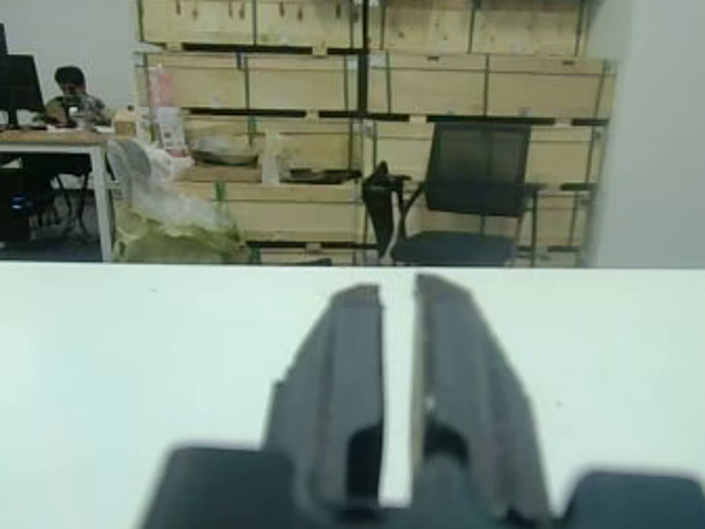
- pixel of the desk: (63, 139)
- farther item, point (219, 200) vs point (594, 414): Point (219, 200)
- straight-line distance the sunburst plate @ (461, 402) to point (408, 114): No sunburst plate visible
- point (43, 307) distance to camera: 56 cm
